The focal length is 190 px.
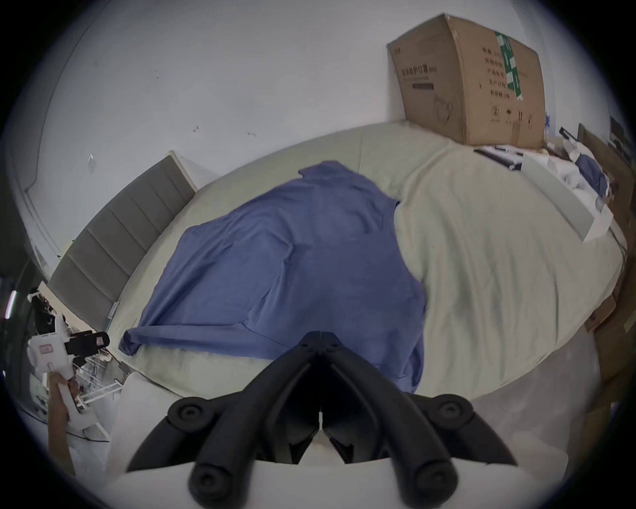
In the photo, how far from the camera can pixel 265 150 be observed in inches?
40.64

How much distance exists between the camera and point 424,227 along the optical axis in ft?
0.857

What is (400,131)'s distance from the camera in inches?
25.89

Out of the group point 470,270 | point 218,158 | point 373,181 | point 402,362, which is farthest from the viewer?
point 218,158

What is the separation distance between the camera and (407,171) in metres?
0.393

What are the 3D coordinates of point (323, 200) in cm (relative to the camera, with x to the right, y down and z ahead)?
(1.1, -11.4, 38.6)

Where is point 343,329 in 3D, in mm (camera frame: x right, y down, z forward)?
(29, 83, 199)

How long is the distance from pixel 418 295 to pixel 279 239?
0.824 ft

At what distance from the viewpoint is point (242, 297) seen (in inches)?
11.07

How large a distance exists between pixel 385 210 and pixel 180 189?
129.5 cm

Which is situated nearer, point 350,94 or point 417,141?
point 417,141

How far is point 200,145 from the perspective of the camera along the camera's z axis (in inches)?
37.65

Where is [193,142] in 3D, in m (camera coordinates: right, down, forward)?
(-0.828, -0.747, 0.935)

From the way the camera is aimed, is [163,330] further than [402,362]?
Yes

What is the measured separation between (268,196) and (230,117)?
864 millimetres

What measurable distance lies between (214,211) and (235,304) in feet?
1.635

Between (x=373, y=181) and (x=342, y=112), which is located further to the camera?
(x=342, y=112)

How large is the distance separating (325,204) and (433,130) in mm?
700

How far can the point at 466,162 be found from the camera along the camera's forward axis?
1.184 ft

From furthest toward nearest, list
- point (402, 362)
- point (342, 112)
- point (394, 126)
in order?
point (342, 112), point (394, 126), point (402, 362)

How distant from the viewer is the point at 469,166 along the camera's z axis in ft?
1.133

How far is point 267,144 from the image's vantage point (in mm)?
1003

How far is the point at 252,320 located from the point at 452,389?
25.6 centimetres
